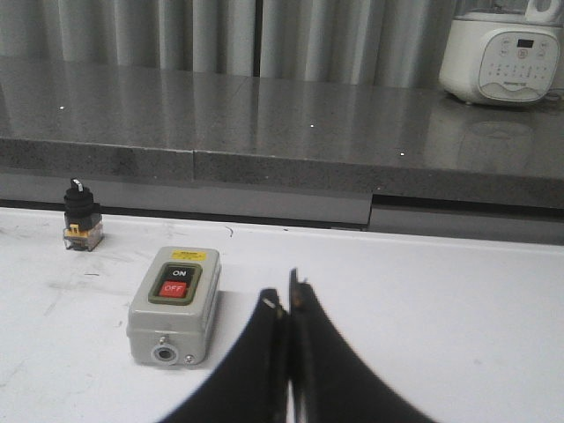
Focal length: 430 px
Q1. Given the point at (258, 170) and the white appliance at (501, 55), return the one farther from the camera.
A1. the white appliance at (501, 55)

